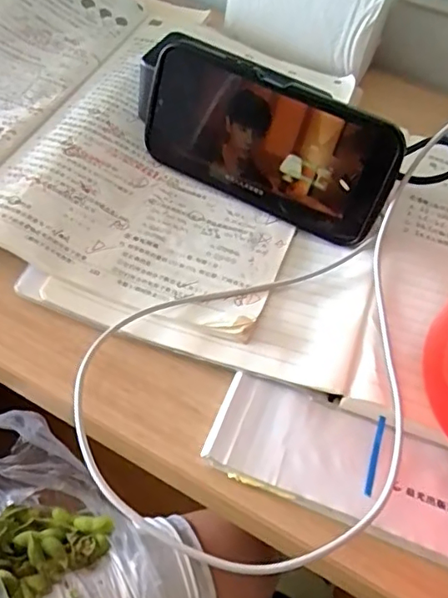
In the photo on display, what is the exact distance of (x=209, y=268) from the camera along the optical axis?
34.7cm

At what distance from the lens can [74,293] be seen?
0.328 metres

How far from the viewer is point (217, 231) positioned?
0.366 m

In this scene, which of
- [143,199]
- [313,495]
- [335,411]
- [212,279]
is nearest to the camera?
[313,495]

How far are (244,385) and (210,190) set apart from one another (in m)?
0.149

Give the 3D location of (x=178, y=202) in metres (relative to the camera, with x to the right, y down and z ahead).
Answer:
(-0.031, -0.066, 0.379)

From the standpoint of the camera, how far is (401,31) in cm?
50.6

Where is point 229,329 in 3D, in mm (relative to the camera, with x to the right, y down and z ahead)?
(3, 17, 314)

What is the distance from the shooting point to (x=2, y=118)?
39.1 centimetres

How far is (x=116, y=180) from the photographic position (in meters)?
0.377

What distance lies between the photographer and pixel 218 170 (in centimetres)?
37.4

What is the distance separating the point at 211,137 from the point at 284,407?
0.597ft

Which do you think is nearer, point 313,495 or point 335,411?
point 313,495

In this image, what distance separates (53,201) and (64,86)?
0.401ft

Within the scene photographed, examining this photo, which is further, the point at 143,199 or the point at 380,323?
the point at 143,199

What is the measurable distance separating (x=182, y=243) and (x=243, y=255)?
4.0cm

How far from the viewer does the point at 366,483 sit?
27.4 cm

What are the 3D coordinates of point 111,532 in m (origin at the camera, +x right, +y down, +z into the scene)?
(-0.092, 0.191, 0.461)

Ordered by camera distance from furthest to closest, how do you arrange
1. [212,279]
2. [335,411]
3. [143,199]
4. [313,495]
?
[143,199]
[212,279]
[335,411]
[313,495]

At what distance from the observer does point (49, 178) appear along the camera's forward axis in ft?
1.186

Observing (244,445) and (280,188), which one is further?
(280,188)

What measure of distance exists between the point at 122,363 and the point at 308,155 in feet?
0.554

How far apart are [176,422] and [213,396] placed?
2.5 cm
